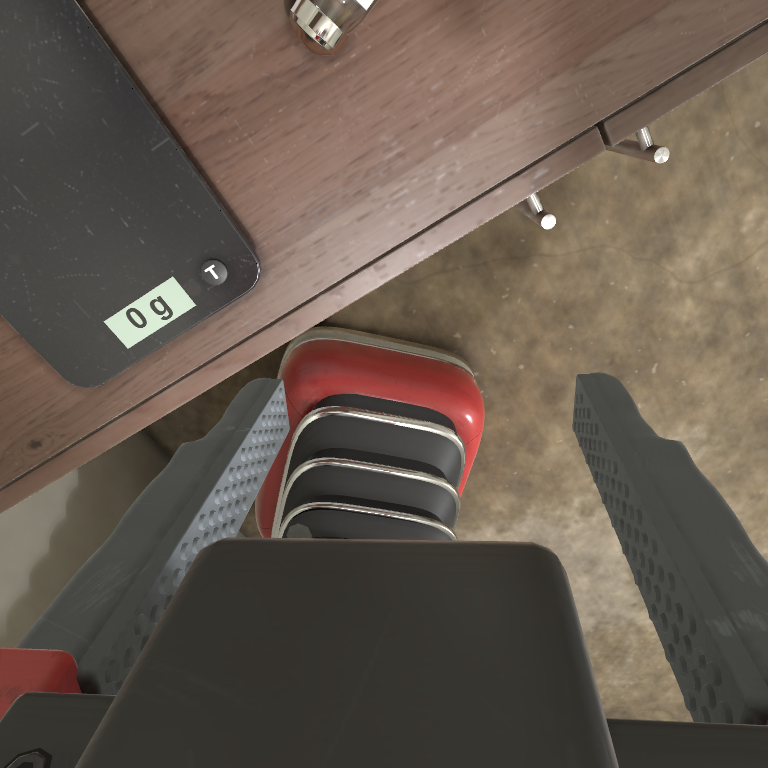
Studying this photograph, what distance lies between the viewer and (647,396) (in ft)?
4.856

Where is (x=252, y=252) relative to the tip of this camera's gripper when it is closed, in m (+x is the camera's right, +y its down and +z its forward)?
(-0.099, -0.092, 0.222)

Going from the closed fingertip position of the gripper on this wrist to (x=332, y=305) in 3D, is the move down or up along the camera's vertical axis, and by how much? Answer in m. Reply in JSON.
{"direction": "up", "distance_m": 0.063}

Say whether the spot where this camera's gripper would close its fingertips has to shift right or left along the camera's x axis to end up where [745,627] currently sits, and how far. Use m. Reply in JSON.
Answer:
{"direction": "right", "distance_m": 0.036}

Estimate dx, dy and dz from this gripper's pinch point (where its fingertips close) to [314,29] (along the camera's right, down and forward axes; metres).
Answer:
(-0.050, -0.198, 0.154)

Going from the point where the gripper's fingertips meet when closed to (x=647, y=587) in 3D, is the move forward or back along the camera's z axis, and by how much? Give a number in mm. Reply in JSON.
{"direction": "back", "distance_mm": 66}

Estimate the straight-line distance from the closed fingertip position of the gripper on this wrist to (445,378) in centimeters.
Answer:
106.1

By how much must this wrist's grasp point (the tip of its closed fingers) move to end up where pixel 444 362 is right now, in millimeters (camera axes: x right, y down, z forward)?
(120, -52, 1122)

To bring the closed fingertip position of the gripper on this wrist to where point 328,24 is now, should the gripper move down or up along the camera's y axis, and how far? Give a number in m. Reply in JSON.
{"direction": "up", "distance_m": 0.201}

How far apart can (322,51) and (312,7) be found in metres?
0.022

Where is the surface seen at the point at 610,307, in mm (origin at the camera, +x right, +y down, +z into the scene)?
(523, -176, 1364)

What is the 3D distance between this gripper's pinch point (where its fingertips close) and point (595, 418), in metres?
0.047

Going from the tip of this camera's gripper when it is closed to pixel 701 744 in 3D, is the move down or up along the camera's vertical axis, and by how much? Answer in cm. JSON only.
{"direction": "down", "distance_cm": 2.8}

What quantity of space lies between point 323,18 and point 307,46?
1.9cm

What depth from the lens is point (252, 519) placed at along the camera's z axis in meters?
1.577

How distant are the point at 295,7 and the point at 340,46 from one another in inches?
1.19

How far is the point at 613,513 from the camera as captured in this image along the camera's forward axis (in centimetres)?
12.5

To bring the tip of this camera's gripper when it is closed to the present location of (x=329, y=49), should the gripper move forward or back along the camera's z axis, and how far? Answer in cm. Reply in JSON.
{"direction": "forward", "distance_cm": 16.4}

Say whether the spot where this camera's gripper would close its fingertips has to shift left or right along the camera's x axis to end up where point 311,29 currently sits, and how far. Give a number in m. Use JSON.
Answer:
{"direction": "left", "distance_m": 0.052}

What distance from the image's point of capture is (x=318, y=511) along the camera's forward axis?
1058 mm
